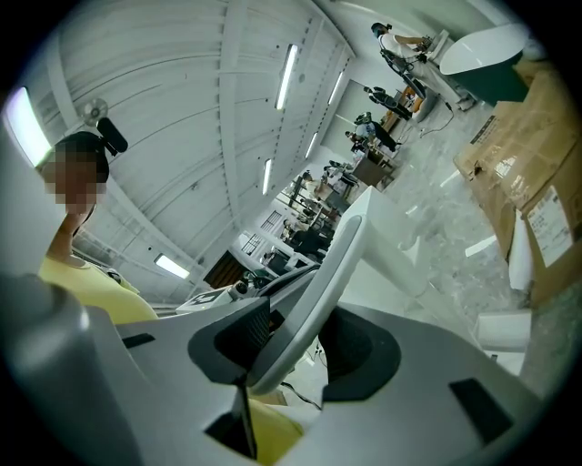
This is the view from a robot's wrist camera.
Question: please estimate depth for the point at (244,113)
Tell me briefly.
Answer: About 1.86 m.

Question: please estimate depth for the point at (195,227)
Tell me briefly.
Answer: About 2.55 m.

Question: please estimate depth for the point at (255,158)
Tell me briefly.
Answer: About 3.10 m.

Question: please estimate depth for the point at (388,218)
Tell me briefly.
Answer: About 1.28 m.

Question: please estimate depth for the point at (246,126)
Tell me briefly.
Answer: About 2.14 m.

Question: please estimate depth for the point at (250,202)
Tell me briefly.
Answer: About 4.19 m.

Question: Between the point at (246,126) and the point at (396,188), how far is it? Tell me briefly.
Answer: roughly 2.92 m

